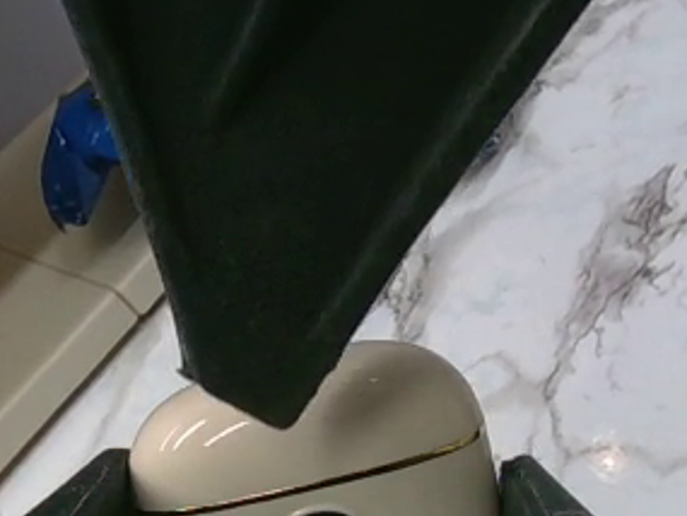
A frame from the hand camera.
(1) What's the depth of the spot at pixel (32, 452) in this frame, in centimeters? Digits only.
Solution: 48.2
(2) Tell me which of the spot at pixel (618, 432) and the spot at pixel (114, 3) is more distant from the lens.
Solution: spot at pixel (618, 432)
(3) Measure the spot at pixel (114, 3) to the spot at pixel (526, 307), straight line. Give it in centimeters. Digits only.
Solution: 33.8
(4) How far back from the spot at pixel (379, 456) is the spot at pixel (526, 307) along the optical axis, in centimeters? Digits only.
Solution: 28.3
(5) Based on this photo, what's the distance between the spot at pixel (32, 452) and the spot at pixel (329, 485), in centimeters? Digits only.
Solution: 39.5
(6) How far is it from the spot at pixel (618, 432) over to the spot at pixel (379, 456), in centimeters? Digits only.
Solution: 24.2
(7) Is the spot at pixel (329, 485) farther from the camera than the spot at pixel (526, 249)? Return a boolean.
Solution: false
